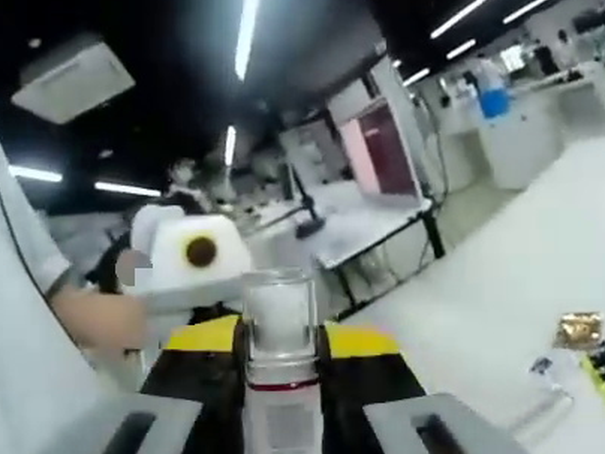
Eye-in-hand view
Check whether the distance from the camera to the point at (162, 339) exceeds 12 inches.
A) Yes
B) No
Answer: B
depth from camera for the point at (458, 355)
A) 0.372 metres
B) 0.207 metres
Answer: A
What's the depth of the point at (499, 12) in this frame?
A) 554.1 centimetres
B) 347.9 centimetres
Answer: B
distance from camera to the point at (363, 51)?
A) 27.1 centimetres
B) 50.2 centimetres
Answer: B
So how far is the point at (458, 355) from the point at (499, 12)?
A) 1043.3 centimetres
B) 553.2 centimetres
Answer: B
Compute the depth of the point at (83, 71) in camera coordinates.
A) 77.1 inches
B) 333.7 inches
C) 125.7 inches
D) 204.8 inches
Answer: A
